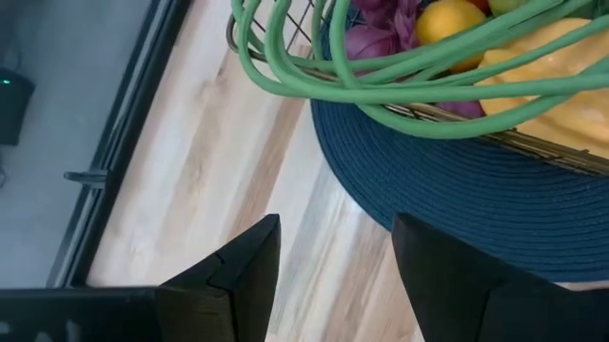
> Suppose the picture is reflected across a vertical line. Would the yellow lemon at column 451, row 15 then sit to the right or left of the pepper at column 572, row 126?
right
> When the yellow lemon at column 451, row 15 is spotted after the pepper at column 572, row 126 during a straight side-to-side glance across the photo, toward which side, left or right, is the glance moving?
left
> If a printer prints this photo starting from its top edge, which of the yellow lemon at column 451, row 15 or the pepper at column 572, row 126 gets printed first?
the yellow lemon
